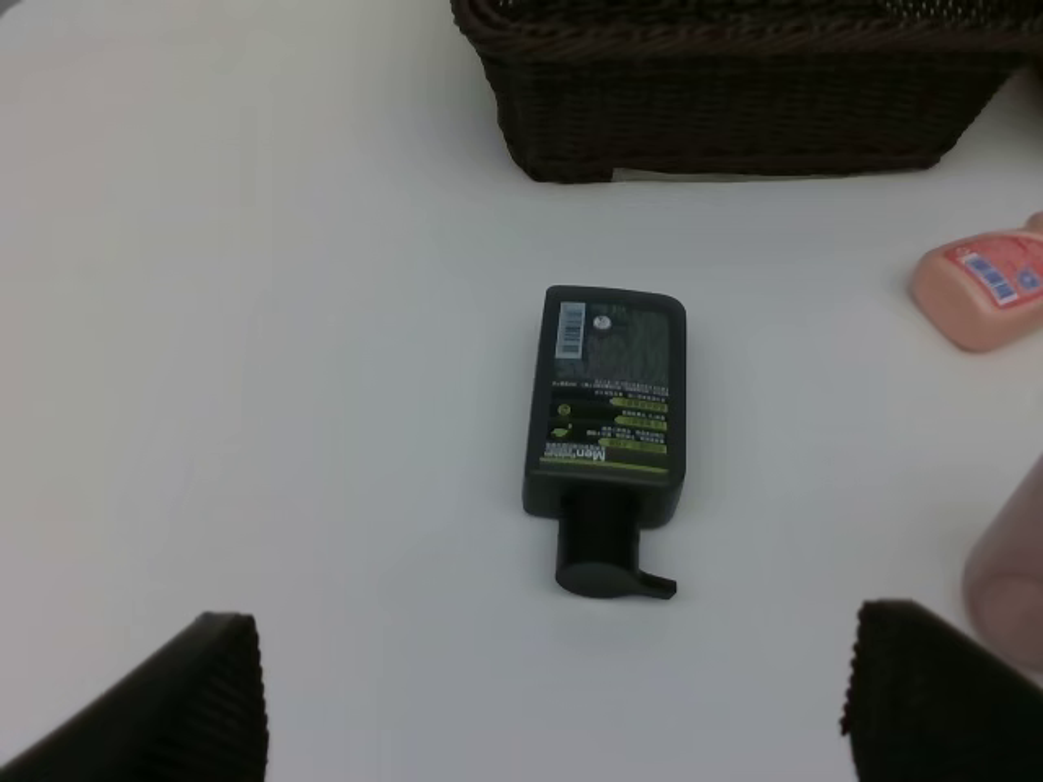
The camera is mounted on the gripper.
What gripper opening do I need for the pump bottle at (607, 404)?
~6.3 centimetres

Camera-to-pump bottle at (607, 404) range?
~40.4 centimetres

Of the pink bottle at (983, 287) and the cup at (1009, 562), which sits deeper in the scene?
The pink bottle

